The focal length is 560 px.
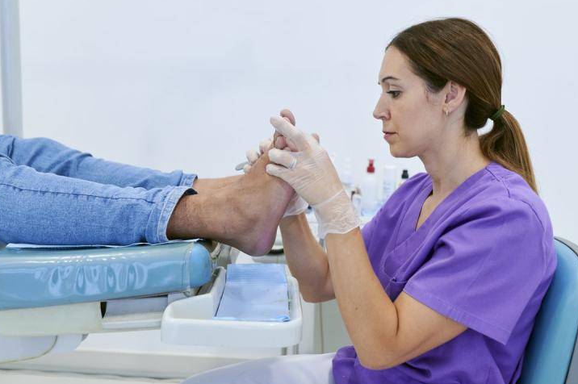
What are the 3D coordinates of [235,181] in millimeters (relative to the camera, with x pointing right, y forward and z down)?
(-98, 1021, -18)

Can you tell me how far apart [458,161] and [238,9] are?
1.20 m

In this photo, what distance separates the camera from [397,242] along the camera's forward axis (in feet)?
3.47

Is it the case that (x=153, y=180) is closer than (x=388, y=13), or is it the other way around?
(x=153, y=180)

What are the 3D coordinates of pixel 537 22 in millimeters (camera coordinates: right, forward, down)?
(823, 1834, -560)

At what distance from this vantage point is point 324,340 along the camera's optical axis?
6.25 ft

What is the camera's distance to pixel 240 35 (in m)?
1.93

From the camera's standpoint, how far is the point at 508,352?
0.84 meters

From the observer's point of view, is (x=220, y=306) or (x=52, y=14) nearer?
(x=220, y=306)

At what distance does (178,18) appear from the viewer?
6.32 ft

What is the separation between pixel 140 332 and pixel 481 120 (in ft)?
5.24

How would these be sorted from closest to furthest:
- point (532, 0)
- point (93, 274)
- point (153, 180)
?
point (93, 274)
point (153, 180)
point (532, 0)

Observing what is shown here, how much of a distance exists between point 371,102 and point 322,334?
808mm

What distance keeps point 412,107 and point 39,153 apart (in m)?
0.83

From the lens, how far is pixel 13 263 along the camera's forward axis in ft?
2.59

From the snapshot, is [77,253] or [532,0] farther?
[532,0]

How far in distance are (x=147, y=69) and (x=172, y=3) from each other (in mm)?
240

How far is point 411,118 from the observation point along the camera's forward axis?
3.11ft

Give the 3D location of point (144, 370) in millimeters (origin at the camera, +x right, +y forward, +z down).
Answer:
(-539, 2085, 669)

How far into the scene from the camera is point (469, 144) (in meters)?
0.98

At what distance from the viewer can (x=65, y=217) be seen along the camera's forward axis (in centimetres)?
86

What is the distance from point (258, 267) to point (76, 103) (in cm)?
125

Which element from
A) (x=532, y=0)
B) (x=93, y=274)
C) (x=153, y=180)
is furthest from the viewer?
(x=532, y=0)
